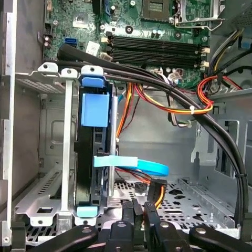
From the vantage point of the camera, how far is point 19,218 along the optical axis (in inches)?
6.22

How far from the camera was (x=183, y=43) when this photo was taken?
312 mm

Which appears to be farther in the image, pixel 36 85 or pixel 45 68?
pixel 36 85

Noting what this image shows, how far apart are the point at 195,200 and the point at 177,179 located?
78 mm

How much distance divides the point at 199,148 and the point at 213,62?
13.5 centimetres

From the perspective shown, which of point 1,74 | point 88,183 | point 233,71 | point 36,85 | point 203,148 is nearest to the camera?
point 1,74

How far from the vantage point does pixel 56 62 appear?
25.2 centimetres

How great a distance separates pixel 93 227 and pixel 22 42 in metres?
0.207

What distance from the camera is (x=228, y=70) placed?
337 millimetres

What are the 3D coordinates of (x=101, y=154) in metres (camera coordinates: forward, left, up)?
(0.173, 0.021, -0.024)

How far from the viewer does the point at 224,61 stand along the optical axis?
13.05 inches

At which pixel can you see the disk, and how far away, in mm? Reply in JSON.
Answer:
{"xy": [94, 152], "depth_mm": 174}

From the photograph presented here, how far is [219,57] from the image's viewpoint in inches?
12.49

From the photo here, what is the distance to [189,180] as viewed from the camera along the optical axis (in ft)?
1.125

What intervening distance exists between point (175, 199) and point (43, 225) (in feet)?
0.537

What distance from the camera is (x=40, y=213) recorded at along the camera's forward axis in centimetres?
17.0

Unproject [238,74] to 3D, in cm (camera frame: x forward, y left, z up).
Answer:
(34.0, -18.5, 8.5)

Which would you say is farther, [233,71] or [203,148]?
[233,71]
